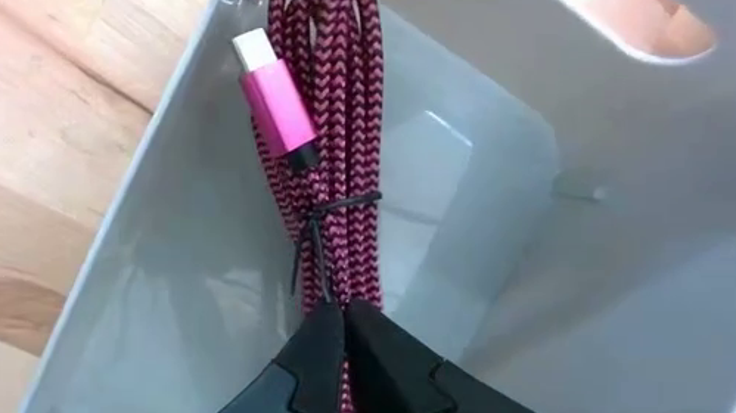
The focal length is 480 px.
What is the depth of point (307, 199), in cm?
11.4
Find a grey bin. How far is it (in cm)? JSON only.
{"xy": [148, 233], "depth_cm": 15.1}
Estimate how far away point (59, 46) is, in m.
0.133
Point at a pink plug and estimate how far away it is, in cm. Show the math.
Position in the image: (273, 102)
Edges: (243, 32), (304, 168)
Size in pixels = sqrt((304 - 243)**2 + (168 - 32)**2) = 149 px
Physical size ~ 3.2 cm
Depth = focal length * physical size / size in pixels = 480 * 3.2 / 149 = 10.3 cm
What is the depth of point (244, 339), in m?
0.164
